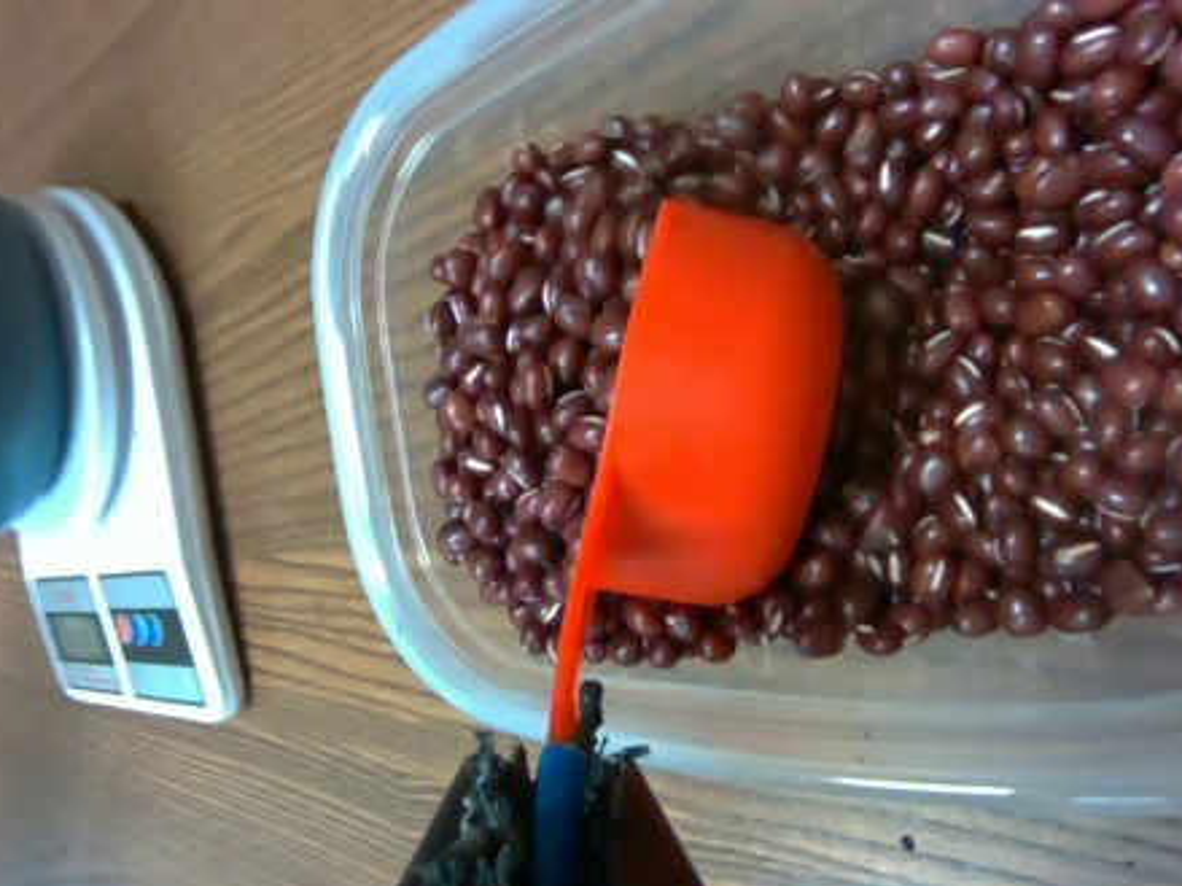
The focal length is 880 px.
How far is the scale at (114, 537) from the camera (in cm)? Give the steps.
True size ≈ 21.3 cm
Opposite edges: (52, 191), (148, 712)
Apparent size = √((148 − 52)² + (712 − 191)²) = 530 px
Depth = focal length × true size / apparent size = 880 × 21.3 / 530 = 35.4 cm
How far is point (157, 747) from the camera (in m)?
0.40
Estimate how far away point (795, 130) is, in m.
0.14
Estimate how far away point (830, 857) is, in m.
0.19
